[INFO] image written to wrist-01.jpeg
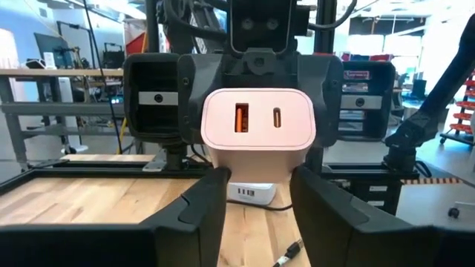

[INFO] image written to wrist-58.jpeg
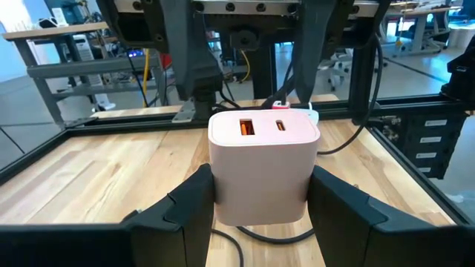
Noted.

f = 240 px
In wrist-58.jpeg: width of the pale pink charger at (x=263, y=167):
4.0 cm
